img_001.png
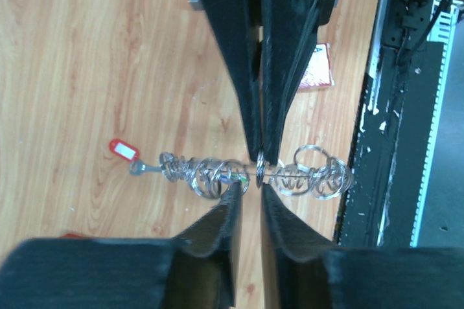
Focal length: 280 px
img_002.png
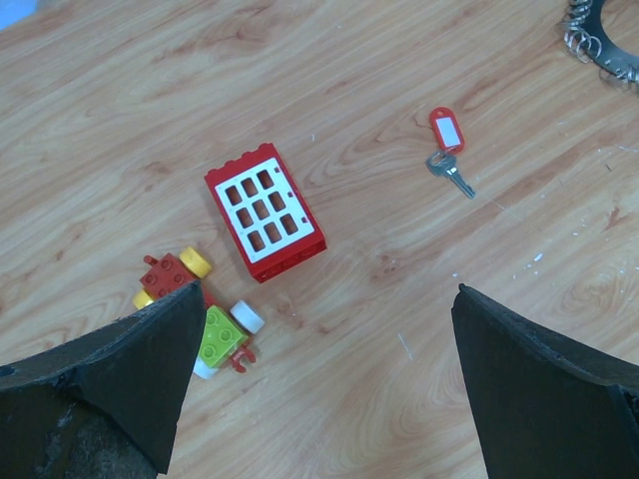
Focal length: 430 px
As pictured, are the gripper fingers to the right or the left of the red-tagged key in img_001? Right
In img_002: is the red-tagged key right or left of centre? Right
